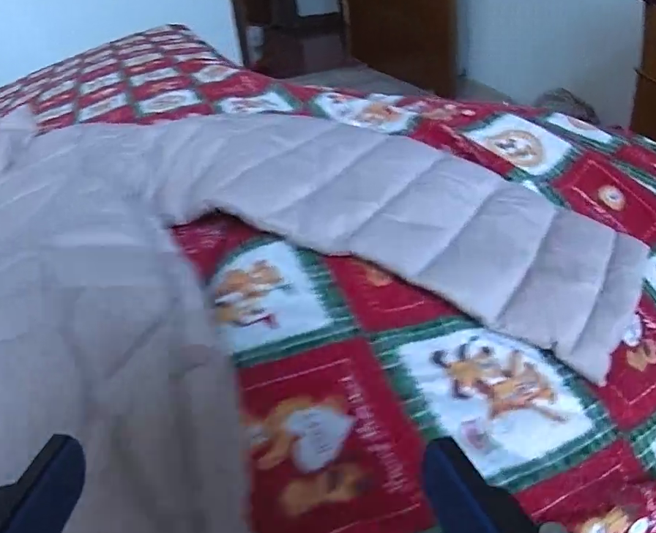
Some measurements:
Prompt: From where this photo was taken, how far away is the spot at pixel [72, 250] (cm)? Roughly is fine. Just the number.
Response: 22

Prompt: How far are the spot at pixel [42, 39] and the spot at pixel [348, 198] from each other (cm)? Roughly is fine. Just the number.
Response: 236

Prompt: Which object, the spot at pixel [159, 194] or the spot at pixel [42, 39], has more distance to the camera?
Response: spot at pixel [42, 39]

